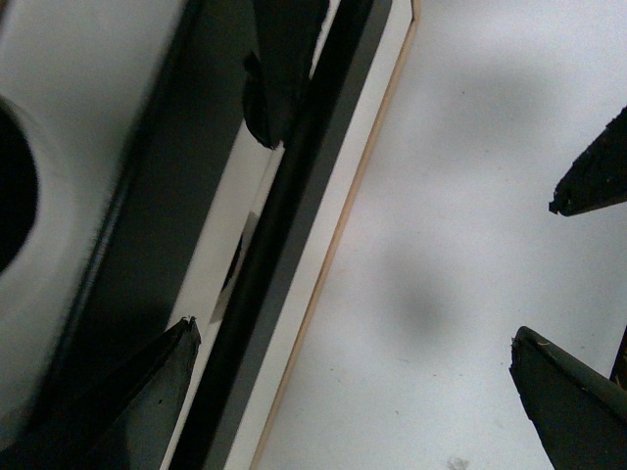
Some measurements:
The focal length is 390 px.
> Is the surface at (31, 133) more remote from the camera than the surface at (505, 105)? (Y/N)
N
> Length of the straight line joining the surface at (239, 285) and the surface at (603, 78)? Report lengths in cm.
23.1
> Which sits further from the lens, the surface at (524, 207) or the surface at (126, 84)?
surface at (524, 207)
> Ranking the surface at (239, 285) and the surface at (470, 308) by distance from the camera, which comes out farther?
surface at (470, 308)
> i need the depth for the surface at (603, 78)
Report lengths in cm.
20.5
